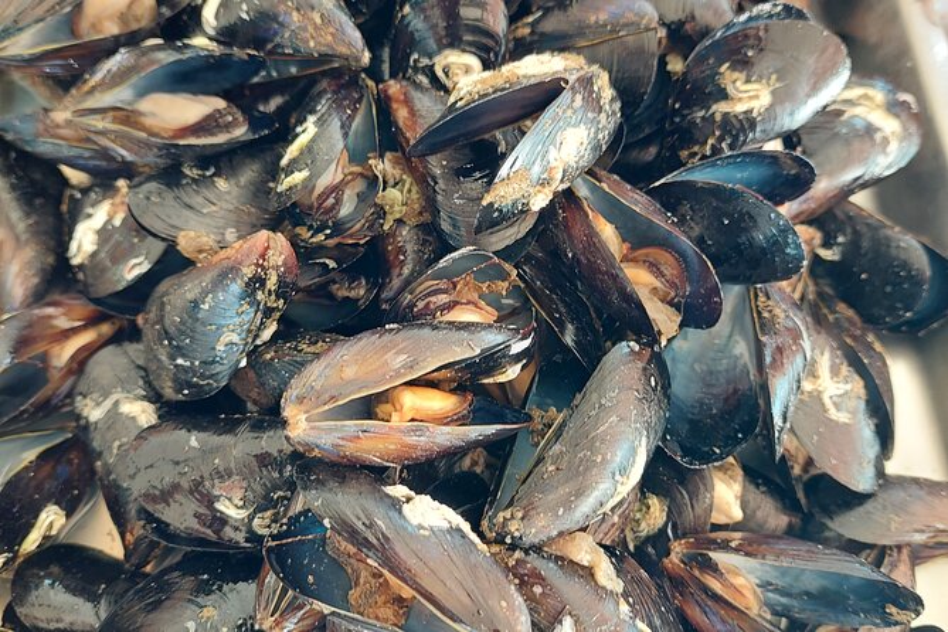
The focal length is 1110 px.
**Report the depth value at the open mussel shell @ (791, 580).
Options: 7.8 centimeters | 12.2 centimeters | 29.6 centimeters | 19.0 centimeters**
29.6 centimeters

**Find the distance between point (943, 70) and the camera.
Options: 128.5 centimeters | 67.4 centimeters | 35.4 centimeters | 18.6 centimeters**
35.4 centimeters

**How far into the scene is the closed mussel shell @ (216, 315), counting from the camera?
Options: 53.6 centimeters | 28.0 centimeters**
28.0 centimeters

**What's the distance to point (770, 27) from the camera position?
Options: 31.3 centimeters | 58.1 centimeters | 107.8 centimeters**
31.3 centimeters

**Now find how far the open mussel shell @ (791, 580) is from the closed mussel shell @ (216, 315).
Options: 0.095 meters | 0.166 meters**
0.166 meters

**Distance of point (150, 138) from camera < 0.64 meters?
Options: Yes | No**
Yes

